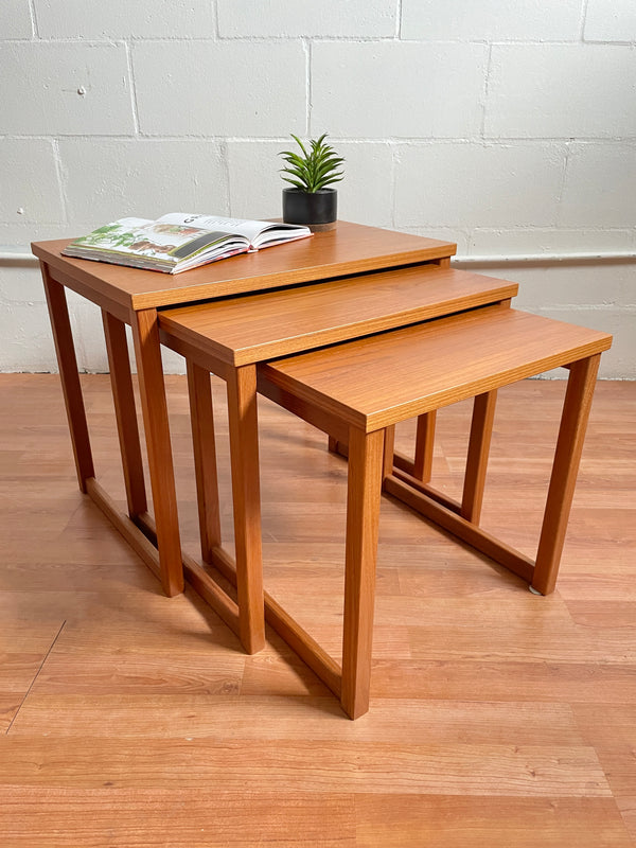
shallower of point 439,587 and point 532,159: point 439,587
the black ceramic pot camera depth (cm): 169
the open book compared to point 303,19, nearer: open book
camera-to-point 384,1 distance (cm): 203
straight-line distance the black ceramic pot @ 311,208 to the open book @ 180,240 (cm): 30
